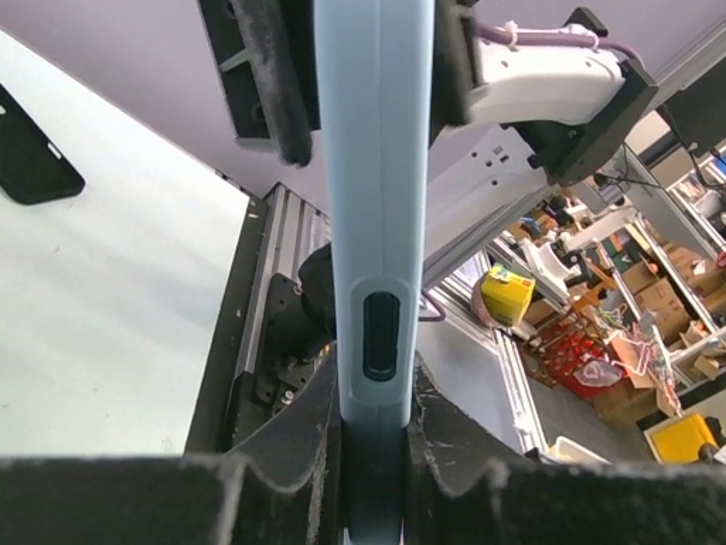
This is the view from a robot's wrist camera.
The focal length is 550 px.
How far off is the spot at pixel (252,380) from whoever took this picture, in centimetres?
55.7 centimetres
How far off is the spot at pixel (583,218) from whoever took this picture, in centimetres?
145.7 centimetres
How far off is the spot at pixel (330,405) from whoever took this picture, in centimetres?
10.2 centimetres
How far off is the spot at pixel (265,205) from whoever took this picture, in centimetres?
82.4 centimetres
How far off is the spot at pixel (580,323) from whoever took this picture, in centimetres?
331.5 centimetres
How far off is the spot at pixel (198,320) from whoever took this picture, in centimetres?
56.9 centimetres
